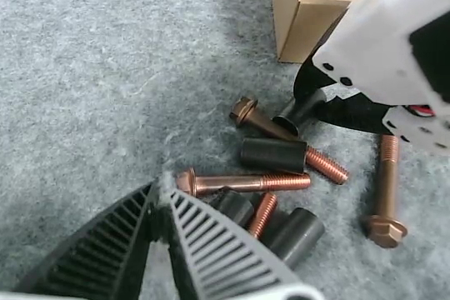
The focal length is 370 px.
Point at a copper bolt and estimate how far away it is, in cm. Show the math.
Location: (197, 186)
Endpoints: (176, 181), (305, 188)
Apparent size = √((305 − 176)² + (188 − 181)²) = 129 px
Physical size ≈ 7.0 cm
Distance = focal length × physical size / apparent size = 370 × 7.0 / 129 = 20.1 cm
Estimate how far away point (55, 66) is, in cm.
25.3
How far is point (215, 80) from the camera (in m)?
0.249
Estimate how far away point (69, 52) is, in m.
0.260
